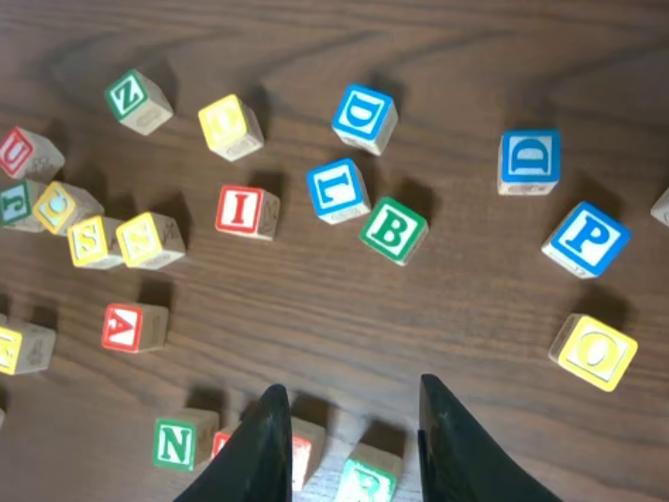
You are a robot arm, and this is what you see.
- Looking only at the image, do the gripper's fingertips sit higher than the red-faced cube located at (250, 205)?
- no
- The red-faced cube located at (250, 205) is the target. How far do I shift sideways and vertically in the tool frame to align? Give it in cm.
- left by 5.9 centimeters and down by 2.4 centimeters
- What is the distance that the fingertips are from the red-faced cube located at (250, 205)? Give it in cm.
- 21.7 centimeters
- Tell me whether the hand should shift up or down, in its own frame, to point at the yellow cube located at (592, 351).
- down
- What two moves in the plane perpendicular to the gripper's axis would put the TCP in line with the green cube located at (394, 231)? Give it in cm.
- right by 3.0 centimeters and down by 3.0 centimeters
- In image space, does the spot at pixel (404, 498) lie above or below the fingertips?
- below
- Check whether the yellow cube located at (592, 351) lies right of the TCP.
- yes
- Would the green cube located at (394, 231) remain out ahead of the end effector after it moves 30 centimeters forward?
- no
